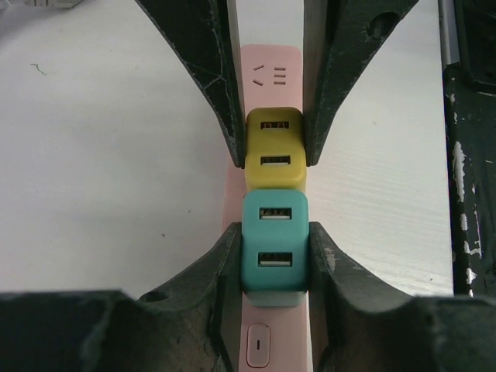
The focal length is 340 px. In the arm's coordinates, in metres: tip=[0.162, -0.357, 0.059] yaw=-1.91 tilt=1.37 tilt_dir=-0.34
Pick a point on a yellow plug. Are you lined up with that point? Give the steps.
Yellow plug: at (275, 160)
Where the gripper would land if lowered vertically: (277, 228)
Offset right in the picture ≈ -0.001 m
Offset up in the picture ≈ 0.023 m
Picture right, in the arm's axes = (cos(yaw), sin(yaw)) = (cos(-1.91), sin(-1.91)) = (-0.333, -0.943)
Picture up, in the arm's axes = (-sin(yaw), cos(yaw)) = (0.943, -0.333)
Move = offset right × picture right + offset up × picture up = -0.001 × (-0.333, -0.943) + 0.023 × (0.943, -0.333) = (0.022, -0.007) m
New position = tip + move = (0.162, -0.357) + (0.022, -0.007) = (0.184, -0.364) m
Distance to move = √(0.022² + (-0.007)²) = 0.023 m
Lined up (within 0.02 m)? 0.023 ≥ 0.02, so no
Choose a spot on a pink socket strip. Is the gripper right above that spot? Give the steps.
Pink socket strip: at (270, 62)
Where the gripper would land if lowered vertically: (277, 228)
Offset right in the picture ≈ -0.006 m
Offset up in the picture ≈ 0.127 m
Picture right, in the arm's axes = (cos(yaw), sin(yaw)) = (cos(-1.91), sin(-1.91)) = (-0.333, -0.943)
Picture up, in the arm's axes = (-sin(yaw), cos(yaw)) = (0.943, -0.333)
Move = offset right × picture right + offset up × picture up = -0.006 × (-0.333, -0.943) + 0.127 × (0.943, -0.333) = (0.122, -0.037) m
New position = tip + move = (0.162, -0.357) + (0.122, -0.037) = (0.284, -0.394) m
Distance to move = √(0.122² + (-0.037)²) = 0.127 m
Lined up (within 0.02 m)? 0.127 ≥ 0.02, so no
